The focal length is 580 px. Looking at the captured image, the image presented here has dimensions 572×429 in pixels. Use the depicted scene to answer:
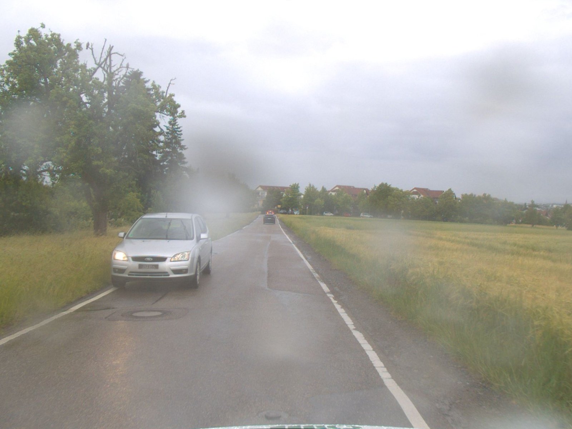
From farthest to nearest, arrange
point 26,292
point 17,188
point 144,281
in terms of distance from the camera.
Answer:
point 17,188 > point 144,281 > point 26,292

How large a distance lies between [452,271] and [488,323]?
2631 millimetres

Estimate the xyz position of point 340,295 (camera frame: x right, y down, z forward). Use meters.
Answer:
(1.07, 1.51, 11.30)

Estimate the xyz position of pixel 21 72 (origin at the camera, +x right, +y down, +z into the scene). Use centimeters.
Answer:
(-1171, -599, 2552)

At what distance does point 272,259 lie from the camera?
19.4 meters

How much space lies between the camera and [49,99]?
1009 inches

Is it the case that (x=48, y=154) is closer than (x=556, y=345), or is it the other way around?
(x=556, y=345)

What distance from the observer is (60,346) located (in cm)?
667

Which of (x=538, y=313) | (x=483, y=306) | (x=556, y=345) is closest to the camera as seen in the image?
(x=556, y=345)

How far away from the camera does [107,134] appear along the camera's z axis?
80.7 ft

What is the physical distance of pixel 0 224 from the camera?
32.7 m

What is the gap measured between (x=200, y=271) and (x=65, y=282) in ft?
9.77

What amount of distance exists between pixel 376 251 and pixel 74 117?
13720mm

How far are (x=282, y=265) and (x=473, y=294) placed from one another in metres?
10.1

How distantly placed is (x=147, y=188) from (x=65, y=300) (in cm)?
6277

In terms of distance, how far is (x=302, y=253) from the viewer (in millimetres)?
23227

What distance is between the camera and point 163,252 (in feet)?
38.7

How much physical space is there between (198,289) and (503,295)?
655 cm

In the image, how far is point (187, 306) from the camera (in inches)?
380

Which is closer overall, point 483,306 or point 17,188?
point 483,306

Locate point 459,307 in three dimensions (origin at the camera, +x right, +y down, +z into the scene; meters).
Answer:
(2.37, 1.22, 7.91)

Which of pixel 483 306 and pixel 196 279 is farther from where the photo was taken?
pixel 196 279

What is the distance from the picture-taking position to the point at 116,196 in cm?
2758
